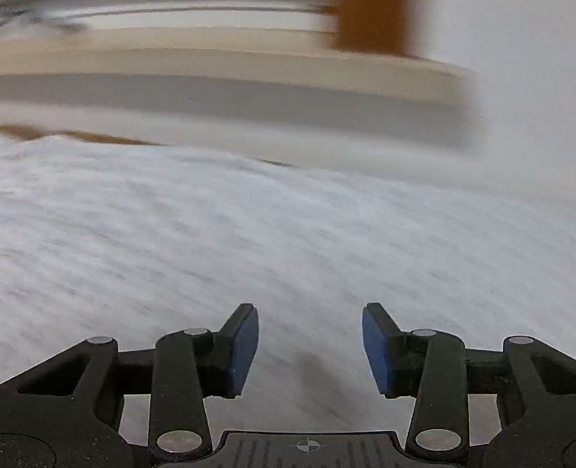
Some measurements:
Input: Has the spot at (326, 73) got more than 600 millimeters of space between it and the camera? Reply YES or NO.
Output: NO
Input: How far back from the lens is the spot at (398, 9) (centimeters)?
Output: Estimated at 29.5 centimeters.
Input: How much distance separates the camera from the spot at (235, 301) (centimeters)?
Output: Roughly 23.7 centimeters.
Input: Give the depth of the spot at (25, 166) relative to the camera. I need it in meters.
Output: About 0.382 meters.
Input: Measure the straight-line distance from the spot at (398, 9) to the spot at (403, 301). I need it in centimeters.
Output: Close to 21.6 centimeters.
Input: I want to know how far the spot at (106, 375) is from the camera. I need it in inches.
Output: I'd say 3.0 inches.
